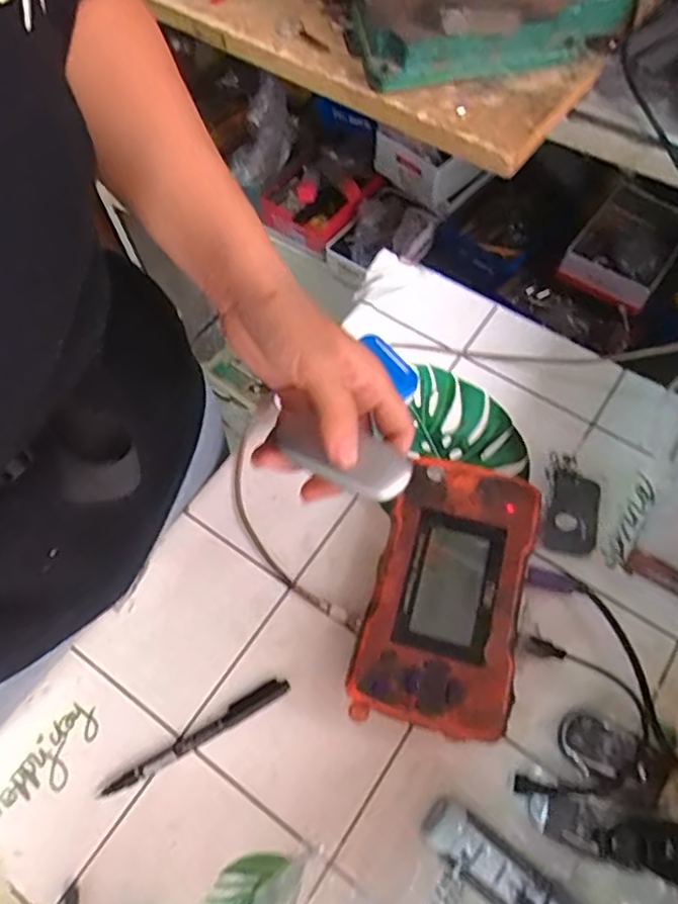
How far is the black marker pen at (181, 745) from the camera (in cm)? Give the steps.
Opposite edges: (104, 797), (287, 681)
Actual span across the line of sight ≈ 14.0 cm
Apparent span = √((287 − 104)² + (797 − 681)²) = 217 px
Focal length ≈ 630 px
Distance = focal length × actual span ÷ apparent span = 630 × 14.0 ÷ 217 = 40.6 cm
